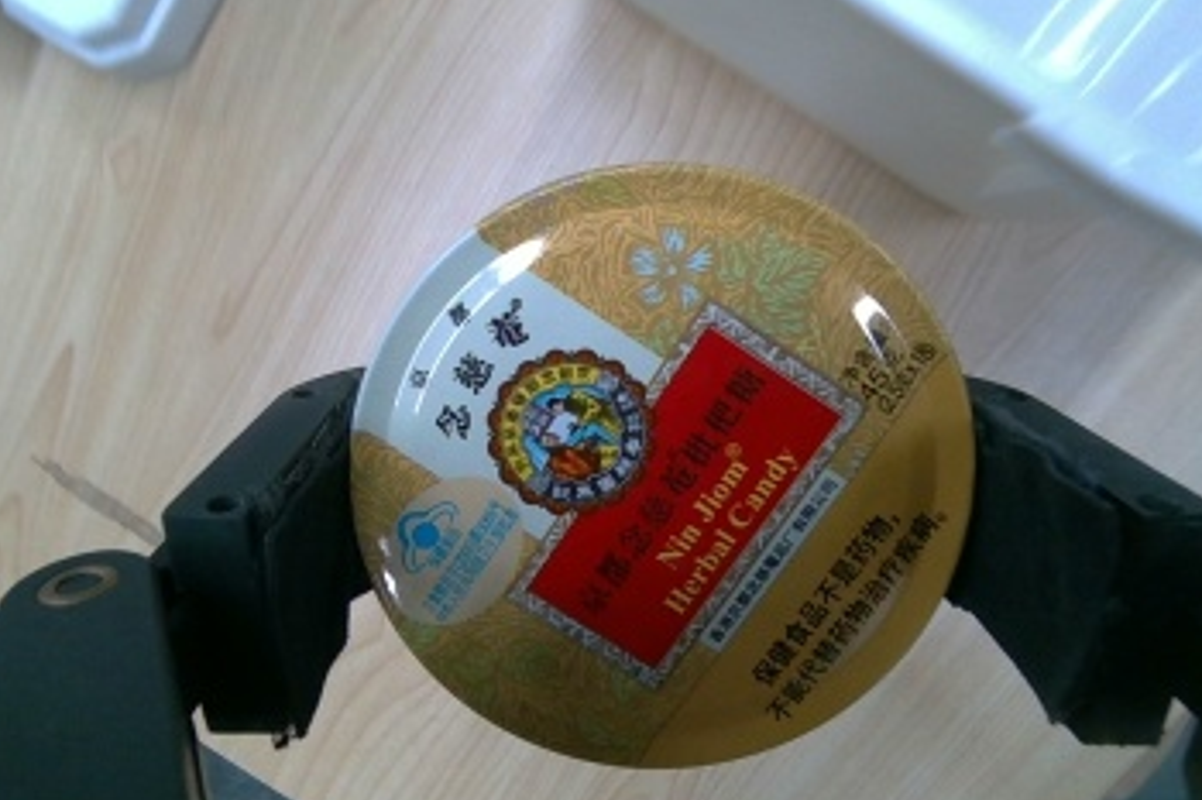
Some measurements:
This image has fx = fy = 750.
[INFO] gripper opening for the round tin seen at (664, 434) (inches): 2.6
